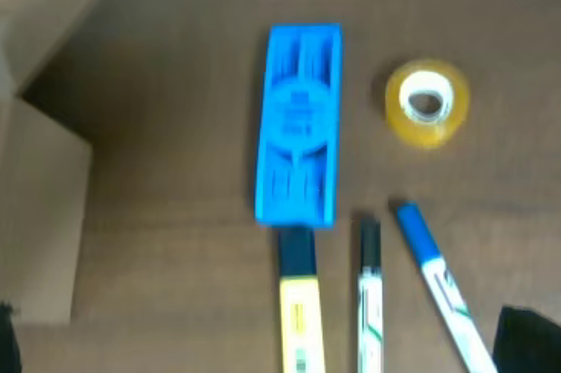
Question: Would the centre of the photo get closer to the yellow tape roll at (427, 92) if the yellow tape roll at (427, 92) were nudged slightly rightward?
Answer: no

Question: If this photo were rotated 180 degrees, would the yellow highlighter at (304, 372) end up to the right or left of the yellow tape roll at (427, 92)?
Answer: right

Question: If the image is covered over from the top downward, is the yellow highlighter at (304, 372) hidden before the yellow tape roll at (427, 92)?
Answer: no

